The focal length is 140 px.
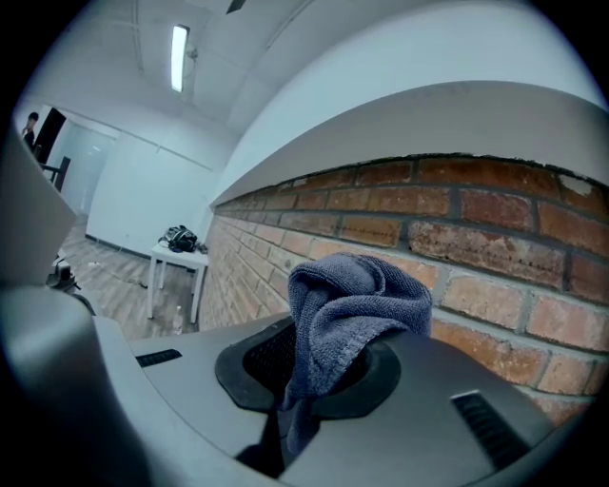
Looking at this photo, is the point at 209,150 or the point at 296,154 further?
the point at 209,150

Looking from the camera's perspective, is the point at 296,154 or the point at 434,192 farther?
the point at 296,154

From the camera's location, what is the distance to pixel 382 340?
61mm

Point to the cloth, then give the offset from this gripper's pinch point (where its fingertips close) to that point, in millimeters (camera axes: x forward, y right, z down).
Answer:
[358,296], offset (-30, 33, -23)

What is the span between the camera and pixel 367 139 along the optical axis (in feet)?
0.556

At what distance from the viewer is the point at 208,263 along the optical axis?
1.285 m

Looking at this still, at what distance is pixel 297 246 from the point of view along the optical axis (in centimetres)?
35.1

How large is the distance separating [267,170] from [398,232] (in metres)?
0.357

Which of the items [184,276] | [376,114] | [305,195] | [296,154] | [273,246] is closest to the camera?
[376,114]

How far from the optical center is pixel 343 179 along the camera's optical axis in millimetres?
302

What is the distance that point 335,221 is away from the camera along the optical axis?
0.288m

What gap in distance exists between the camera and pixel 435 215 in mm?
162

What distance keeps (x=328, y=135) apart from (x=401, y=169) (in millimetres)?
135

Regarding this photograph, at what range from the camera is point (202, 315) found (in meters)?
1.065

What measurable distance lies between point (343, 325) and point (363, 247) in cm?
17.6

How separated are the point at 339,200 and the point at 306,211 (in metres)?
0.099

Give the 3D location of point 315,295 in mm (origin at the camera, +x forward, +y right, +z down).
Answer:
(85, 2, 32)

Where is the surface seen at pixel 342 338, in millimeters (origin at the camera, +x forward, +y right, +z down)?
(69, 16, 51)
